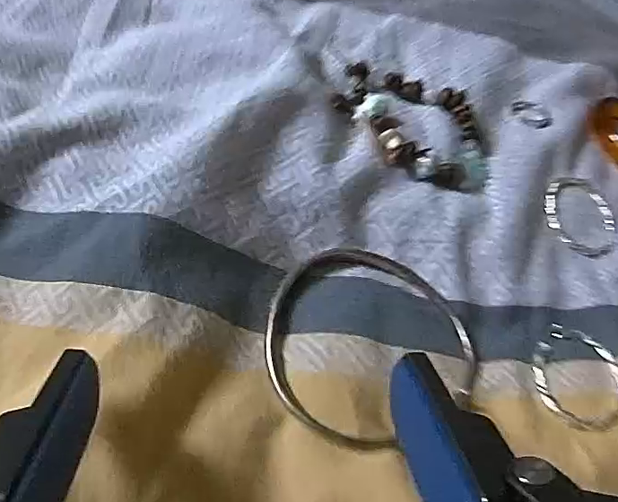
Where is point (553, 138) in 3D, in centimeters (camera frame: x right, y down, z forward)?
(12.4, -5.4, 25.4)

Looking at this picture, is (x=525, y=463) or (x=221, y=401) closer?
(x=525, y=463)

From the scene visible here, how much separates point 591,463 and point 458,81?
0.620ft

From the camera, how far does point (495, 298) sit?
191mm

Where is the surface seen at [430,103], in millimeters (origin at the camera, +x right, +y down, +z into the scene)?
(57, -67, 244)

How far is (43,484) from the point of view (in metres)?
0.077

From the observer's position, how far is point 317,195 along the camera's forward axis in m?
0.192

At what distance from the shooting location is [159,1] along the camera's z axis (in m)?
0.242

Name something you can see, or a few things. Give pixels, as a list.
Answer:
- beaded bracelet (412,136)
- small ring (530,115)
- thin silver bangle (278,324)

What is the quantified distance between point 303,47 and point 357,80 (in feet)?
0.098

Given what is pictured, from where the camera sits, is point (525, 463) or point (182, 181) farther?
point (182, 181)

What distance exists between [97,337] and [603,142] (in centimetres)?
27.0

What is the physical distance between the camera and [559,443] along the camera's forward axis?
0.161m

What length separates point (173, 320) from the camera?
0.147 meters

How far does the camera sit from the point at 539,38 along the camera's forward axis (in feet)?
1.074

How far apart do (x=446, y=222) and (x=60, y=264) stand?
0.445 feet

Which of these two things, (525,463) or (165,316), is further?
(165,316)

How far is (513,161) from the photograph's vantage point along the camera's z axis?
0.767ft
